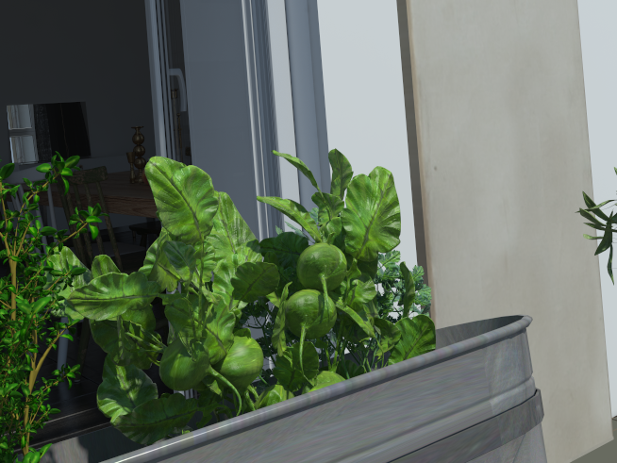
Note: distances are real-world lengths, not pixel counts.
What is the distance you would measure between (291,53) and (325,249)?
139 centimetres

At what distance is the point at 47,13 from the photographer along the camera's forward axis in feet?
24.2

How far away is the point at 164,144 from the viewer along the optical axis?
92.5 inches

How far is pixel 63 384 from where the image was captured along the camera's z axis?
3345 millimetres

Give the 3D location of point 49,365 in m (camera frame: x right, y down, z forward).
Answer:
(-1.07, 0.54, 3.62)

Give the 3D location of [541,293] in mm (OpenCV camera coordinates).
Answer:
(591, 157, 2135)

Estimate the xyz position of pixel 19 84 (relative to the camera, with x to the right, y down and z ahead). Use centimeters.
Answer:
(-253, -129, 729)

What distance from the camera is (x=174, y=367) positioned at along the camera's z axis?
1.66 feet

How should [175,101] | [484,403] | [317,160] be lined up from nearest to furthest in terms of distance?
[484,403]
[317,160]
[175,101]

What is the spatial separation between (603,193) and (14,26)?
613cm

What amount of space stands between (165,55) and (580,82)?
1212 cm

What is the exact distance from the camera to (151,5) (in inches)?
90.4

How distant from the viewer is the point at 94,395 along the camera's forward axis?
3165 millimetres

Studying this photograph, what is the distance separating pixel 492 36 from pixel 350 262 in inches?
60.6

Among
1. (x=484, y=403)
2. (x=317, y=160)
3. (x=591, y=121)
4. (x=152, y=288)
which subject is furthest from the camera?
(x=591, y=121)

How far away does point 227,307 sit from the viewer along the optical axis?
0.52m

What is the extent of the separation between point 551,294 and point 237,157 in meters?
13.3

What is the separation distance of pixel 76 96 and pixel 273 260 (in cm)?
741

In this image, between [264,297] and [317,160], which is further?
[317,160]

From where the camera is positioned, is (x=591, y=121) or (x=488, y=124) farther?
(x=591, y=121)

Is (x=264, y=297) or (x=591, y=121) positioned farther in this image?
(x=591, y=121)

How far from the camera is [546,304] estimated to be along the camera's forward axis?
2.15 metres

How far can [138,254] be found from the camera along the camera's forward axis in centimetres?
345
